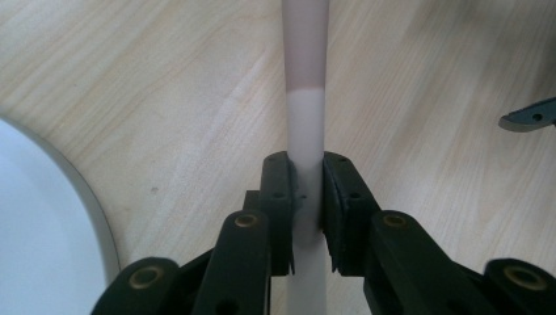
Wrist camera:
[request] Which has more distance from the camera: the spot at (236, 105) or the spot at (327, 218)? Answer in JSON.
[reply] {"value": "spot at (236, 105)"}
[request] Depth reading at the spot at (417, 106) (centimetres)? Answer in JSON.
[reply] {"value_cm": 17.2}
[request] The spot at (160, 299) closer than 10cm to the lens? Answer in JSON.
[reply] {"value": true}
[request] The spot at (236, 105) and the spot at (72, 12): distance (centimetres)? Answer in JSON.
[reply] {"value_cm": 10.1}
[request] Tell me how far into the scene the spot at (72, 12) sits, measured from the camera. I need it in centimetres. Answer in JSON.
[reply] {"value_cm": 15.2}
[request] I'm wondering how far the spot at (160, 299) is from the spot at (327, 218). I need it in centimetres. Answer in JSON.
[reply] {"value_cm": 5.6}
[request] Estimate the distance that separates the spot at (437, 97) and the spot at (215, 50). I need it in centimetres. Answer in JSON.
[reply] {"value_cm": 13.6}
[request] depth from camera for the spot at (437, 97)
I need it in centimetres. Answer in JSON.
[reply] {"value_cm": 17.5}
